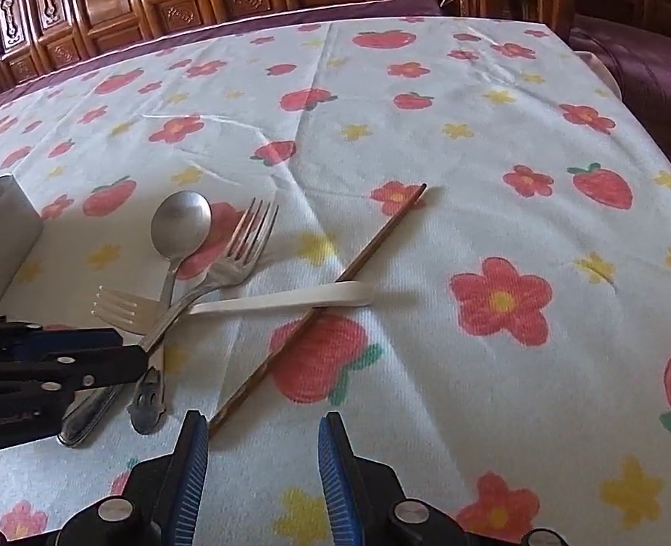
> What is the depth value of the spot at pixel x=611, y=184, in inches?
10.9 in
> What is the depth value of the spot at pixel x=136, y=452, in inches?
7.1 in
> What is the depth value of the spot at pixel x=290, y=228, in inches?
10.8 in
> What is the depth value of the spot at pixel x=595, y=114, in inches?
13.6 in
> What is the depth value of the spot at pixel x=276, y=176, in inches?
12.4 in
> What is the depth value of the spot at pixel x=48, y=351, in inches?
6.7 in
